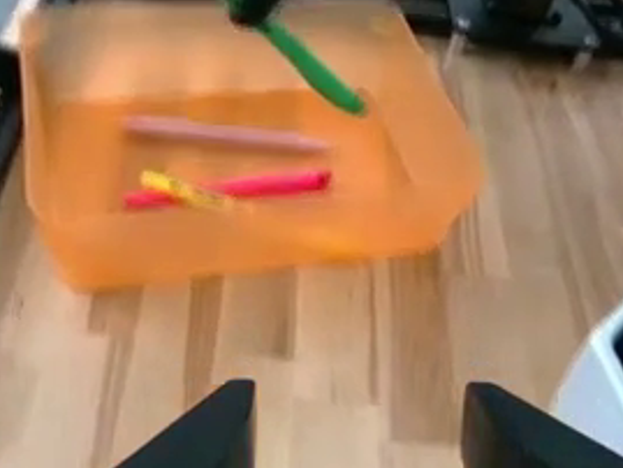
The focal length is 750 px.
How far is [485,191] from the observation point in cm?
52.3

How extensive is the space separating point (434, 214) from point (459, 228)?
0.052 meters

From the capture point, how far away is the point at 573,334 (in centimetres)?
44.8

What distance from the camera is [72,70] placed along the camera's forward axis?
0.515m

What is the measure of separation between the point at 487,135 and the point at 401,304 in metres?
0.182

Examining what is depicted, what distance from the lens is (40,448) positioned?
354 millimetres

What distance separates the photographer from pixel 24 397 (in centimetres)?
37.1

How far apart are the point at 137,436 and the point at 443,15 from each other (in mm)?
439

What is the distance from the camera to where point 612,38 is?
0.644 meters

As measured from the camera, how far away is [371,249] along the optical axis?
0.461 meters

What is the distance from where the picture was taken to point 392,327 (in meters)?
0.433

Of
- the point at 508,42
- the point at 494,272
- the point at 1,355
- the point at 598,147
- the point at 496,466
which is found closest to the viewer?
the point at 496,466

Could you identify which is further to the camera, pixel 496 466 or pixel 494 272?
pixel 494 272

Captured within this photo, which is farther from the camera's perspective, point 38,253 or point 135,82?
point 135,82

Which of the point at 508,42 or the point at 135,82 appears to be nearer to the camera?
the point at 135,82

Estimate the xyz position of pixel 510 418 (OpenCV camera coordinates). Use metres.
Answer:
(0.025, 0.023, 0.092)

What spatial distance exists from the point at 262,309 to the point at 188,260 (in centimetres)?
5.0

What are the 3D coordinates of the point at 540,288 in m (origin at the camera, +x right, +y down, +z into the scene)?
(0.143, 0.035, 0.469)

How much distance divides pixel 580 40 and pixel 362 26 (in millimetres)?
202

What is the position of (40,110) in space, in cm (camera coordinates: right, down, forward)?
(-17.4, -7.9, 48.7)

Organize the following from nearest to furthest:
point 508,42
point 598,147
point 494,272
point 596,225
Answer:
point 494,272
point 596,225
point 598,147
point 508,42

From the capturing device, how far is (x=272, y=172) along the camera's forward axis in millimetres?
504

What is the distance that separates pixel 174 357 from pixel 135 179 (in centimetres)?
13.7
